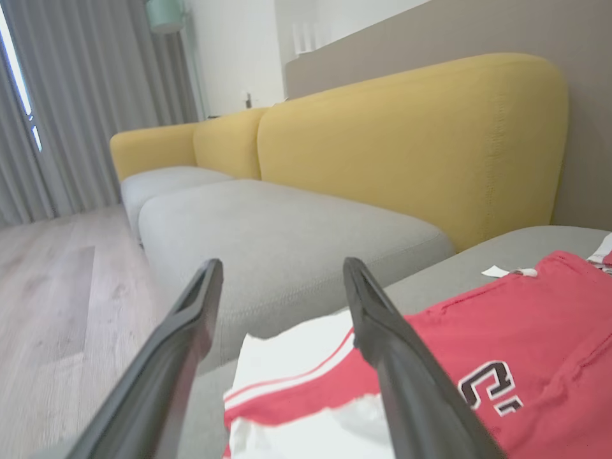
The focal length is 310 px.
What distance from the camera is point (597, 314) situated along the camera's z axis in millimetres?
294

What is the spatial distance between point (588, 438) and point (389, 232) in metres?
0.47

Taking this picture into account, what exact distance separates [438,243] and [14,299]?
166.0 cm

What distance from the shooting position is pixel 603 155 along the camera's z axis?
0.71 meters

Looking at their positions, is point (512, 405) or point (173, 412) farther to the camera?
point (512, 405)

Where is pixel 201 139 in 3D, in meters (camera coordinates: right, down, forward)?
(-0.749, -0.645, 2.211)

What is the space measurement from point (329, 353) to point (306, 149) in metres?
0.95

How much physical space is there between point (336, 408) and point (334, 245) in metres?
0.38

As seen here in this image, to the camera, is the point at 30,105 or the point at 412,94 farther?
the point at 30,105

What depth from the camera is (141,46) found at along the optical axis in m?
2.85

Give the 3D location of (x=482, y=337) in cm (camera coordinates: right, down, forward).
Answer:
(15.4, 9.5, 27.8)

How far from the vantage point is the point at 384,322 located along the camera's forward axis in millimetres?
79

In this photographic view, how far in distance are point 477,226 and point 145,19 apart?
3.45 meters

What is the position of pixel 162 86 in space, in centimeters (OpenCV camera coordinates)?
(-142.2, -142.2, 301.1)

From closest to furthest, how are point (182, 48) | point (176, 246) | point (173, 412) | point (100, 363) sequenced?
point (173, 412)
point (176, 246)
point (100, 363)
point (182, 48)

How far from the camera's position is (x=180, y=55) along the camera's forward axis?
3.05 meters

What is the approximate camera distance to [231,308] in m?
0.45

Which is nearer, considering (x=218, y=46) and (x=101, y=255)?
(x=101, y=255)

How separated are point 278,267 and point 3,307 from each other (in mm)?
1400

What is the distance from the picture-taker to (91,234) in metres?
2.05

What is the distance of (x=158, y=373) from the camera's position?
63 millimetres

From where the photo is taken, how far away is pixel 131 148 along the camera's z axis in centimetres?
223.2

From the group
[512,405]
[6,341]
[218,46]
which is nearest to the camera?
[512,405]
